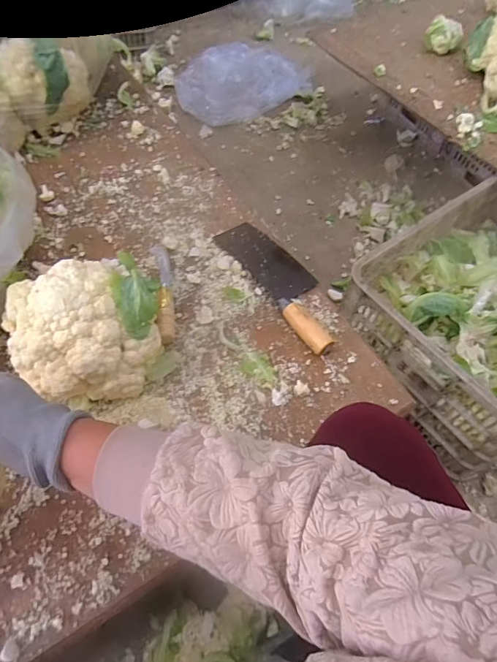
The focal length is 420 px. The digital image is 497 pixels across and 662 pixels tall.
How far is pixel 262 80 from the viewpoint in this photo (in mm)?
1347

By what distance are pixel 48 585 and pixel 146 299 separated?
309 millimetres

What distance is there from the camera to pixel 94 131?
790mm

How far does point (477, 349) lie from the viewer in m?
0.754

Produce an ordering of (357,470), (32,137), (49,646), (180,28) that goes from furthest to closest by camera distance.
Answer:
1. (180,28)
2. (32,137)
3. (49,646)
4. (357,470)

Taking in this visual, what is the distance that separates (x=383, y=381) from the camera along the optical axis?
567mm

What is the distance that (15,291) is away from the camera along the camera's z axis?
47.5 cm

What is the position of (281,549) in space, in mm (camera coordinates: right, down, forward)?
(22, 144, 274)

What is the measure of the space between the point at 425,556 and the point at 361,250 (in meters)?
0.945

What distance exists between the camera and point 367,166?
1.240 meters

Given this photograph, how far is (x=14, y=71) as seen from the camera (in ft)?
2.161

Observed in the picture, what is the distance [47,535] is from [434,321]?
2.435 ft

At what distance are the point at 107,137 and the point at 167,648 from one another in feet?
2.762

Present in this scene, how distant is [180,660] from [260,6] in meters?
1.957

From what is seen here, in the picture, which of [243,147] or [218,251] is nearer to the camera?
[218,251]

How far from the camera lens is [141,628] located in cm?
59.2

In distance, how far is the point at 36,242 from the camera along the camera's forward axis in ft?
2.101

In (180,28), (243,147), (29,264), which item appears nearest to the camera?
(29,264)

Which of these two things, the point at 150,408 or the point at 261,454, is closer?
the point at 261,454

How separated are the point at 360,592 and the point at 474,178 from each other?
126.7 centimetres

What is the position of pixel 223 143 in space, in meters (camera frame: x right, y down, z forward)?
(-0.075, -0.557, 1.239)

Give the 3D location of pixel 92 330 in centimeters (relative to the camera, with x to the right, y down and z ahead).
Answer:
(-17.1, 0.0, 45.6)

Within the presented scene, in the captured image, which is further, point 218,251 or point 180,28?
point 180,28
